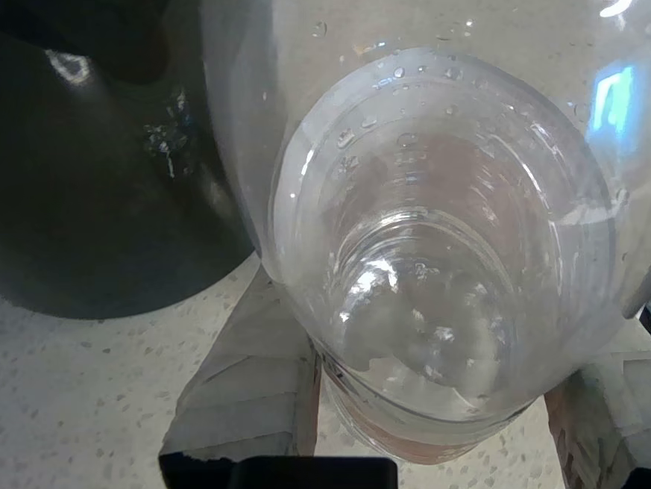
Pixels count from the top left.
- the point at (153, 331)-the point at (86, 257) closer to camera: The point at (86, 257)
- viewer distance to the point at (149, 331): 6.2 inches
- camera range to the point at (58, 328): 6.2 inches
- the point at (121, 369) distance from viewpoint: 6.0 inches
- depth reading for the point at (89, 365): 6.0 inches
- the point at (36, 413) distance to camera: 5.8 inches
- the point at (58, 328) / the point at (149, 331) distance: 1.1 inches
